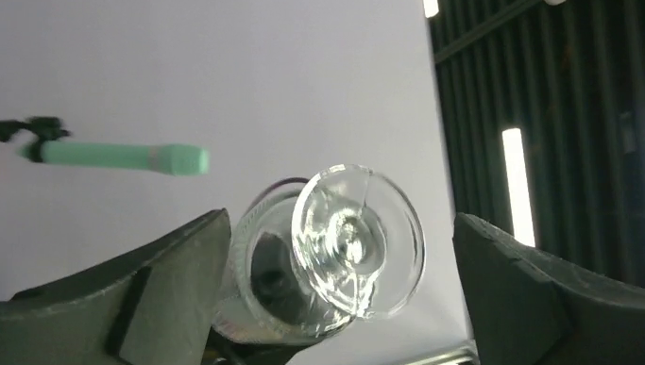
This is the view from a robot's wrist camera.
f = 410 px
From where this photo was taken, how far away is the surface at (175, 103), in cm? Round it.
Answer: approx. 83 cm
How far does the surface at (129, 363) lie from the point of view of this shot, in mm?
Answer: approx. 88 mm
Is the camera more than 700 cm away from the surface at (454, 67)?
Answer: nope
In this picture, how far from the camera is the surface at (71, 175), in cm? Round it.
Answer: approx. 79 cm
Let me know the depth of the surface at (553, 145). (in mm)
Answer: approx. 2057 mm
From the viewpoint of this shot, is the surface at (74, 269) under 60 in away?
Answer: yep
